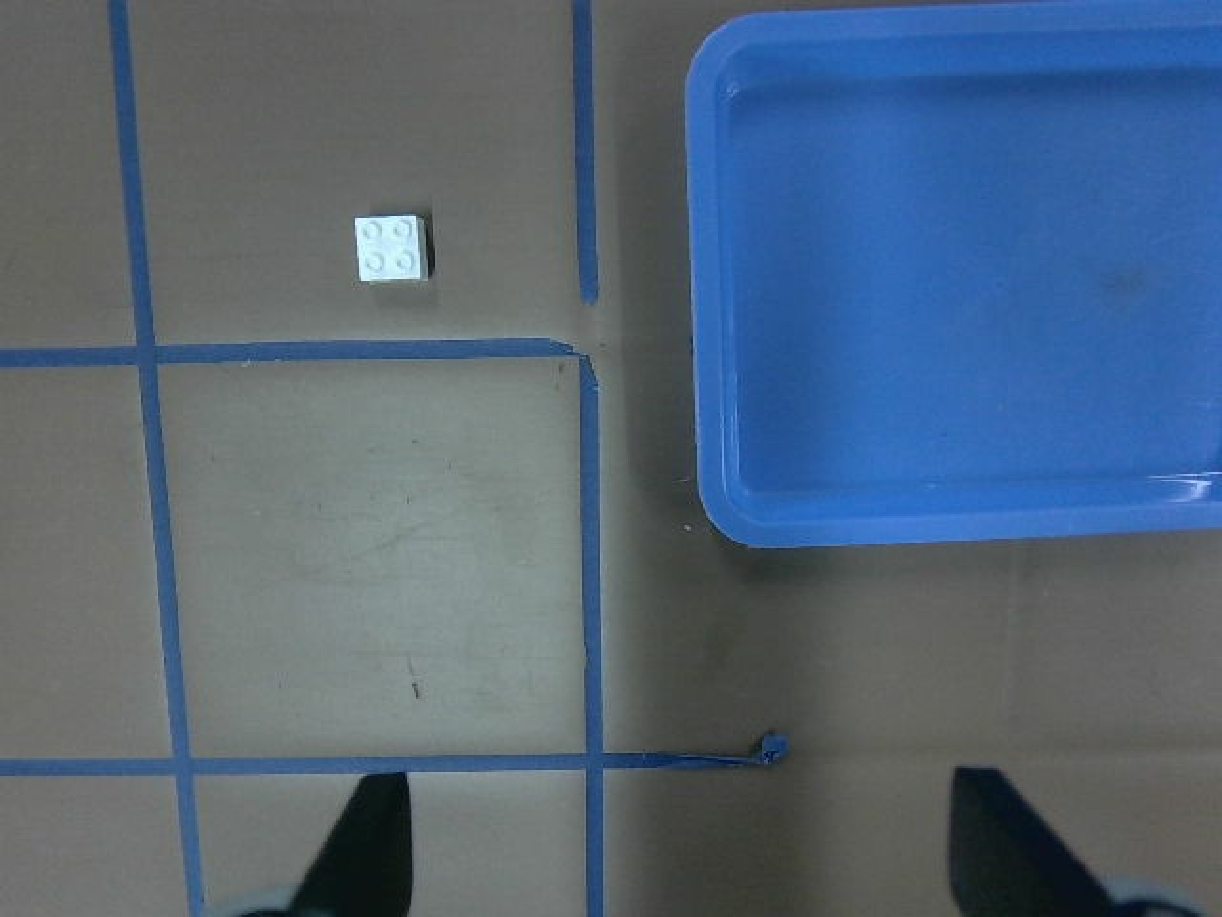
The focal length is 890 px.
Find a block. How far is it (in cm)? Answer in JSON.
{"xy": [392, 253], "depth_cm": 46.4}
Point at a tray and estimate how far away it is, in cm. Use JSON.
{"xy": [957, 205], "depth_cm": 46.9}
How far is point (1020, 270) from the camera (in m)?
0.473
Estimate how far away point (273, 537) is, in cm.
50.1
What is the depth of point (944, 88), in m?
0.460
